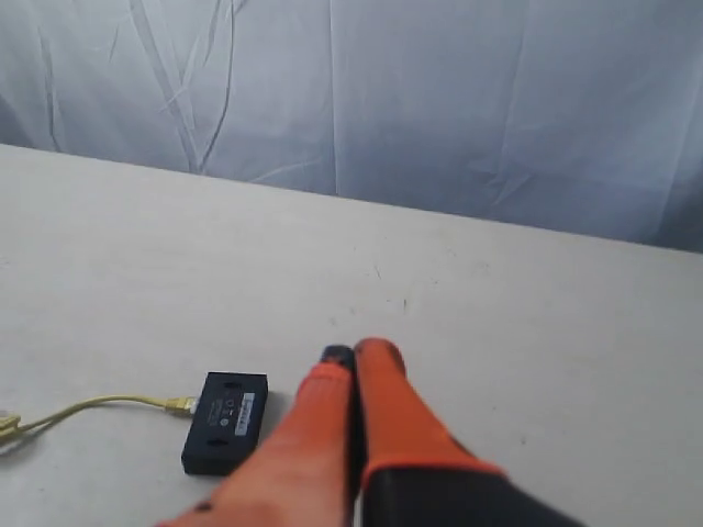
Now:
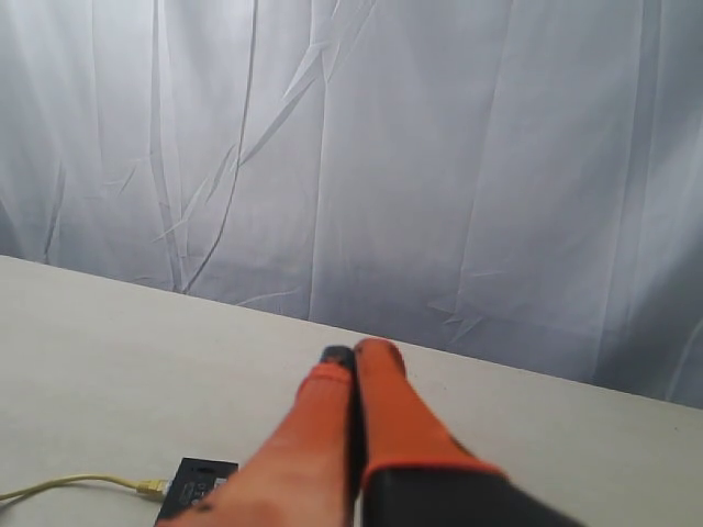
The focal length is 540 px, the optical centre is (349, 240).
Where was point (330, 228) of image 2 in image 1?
[350, 87]
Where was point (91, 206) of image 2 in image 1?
[83, 79]
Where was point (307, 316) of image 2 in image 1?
[334, 188]
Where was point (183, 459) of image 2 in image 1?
[209, 374]
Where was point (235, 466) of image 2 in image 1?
[263, 377]
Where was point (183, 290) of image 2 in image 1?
[199, 166]
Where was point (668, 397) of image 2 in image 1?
out of view
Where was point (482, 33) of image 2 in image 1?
out of view
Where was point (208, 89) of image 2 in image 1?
out of view
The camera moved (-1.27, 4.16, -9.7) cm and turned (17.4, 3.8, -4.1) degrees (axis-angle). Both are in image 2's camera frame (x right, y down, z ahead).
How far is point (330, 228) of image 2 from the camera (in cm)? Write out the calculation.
In image 1: (350, 87)
Lens distortion: small
Corrected for the turn = (350, 87) rotated by (-17.4, -3.8, 4.1) degrees = (319, 254)
Shift in y = 254 - 228 = 26 px
Pixels from centre = 254 - 240 = 14 px
Depth = (focal length · move down - pixels from centre · move ahead) / shift = (540 · 4.16 - 14 · (-9.7)) / 26 = (2246.4 - (-135.8)) / 26 = 2382.2 / 26 = 91.6 cm
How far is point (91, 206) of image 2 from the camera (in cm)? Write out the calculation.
In image 1: (83, 79)
Lens distortion: small
Corrected for the turn = (83, 79) rotated by (-17.4, -3.8, 4.1) degrees = (57, 226)
Shift in x = 57 - 91 = -34 px
Pixels from centre = 57 - 349 = -292 px
Depth = (focal length · move right - pixels from centre · move ahead) / shift = (540 · (-1.27) - (-292) · (-9.7)) / (-34) = (-685.8 - 2832.4) / (-34) = -3518.2 / (-34) = 103.5 cm
